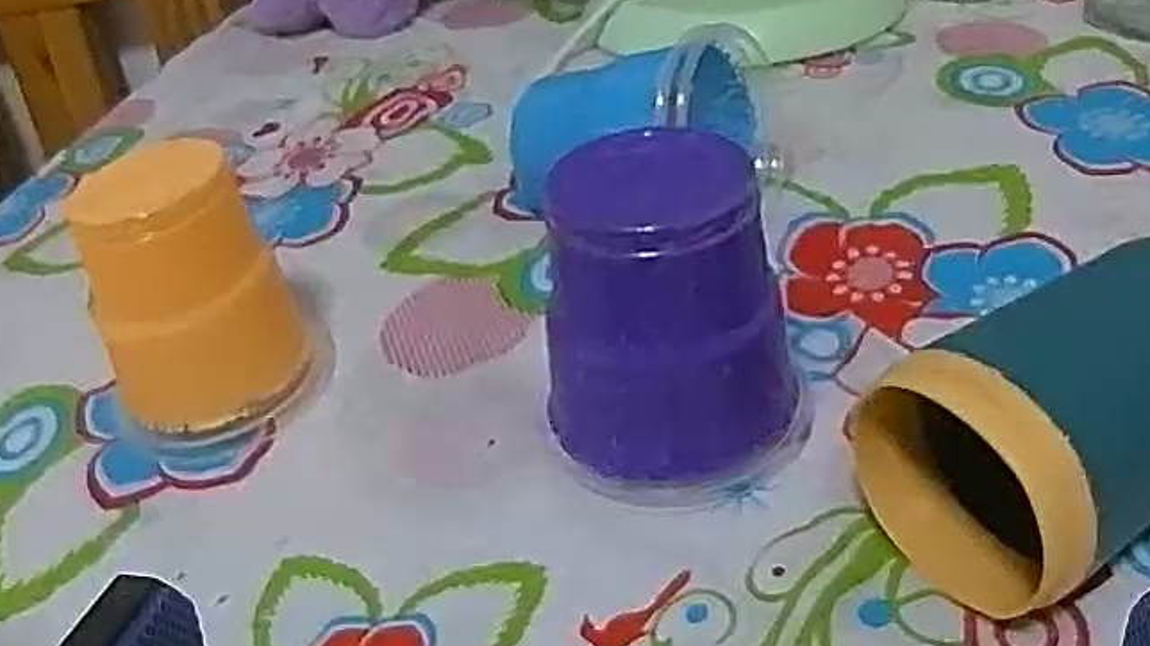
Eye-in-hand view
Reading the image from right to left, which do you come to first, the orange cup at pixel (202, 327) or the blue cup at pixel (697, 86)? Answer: The blue cup.
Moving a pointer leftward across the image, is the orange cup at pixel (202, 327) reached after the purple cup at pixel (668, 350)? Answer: Yes.
